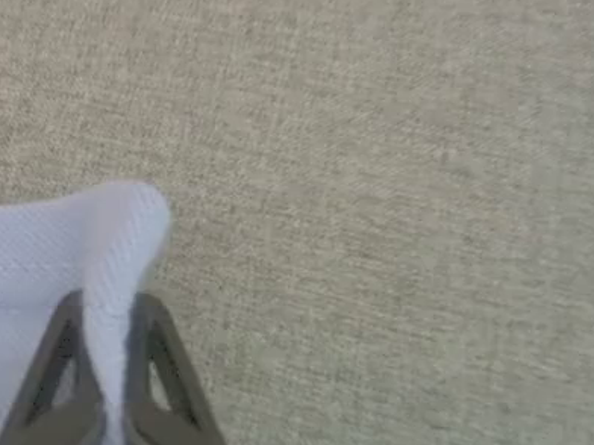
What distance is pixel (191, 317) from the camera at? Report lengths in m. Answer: 0.137 m.
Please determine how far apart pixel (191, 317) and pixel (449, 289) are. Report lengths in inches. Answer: 1.8 in.
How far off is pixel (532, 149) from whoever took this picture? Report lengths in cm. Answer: 16.2 cm.
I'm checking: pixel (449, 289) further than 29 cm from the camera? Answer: No.
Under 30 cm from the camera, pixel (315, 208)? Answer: Yes.
